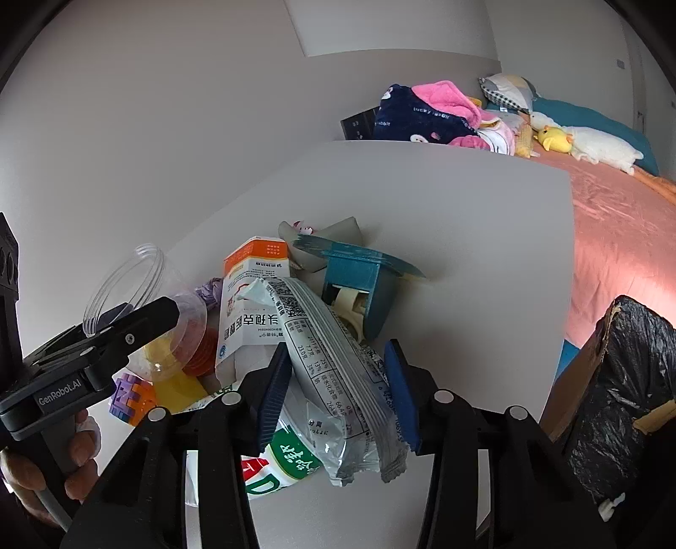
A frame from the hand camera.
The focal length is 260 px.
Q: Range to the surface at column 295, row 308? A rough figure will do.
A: 5 inches
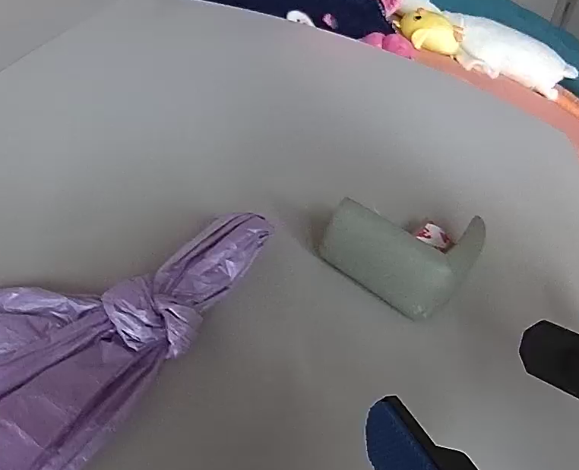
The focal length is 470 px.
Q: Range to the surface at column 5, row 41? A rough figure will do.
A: 10 inches
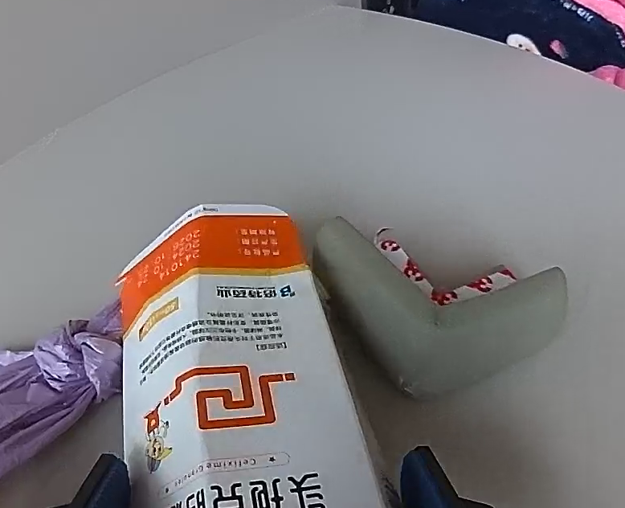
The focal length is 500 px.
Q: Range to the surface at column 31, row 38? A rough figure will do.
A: 10 inches
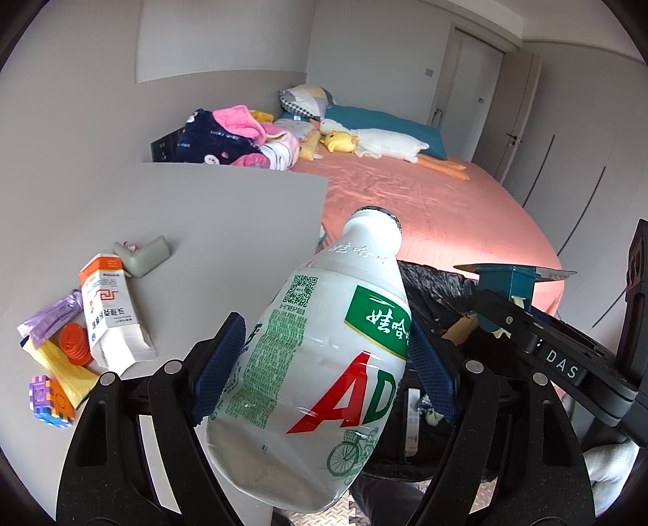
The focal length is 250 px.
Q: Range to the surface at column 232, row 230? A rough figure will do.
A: 13 inches
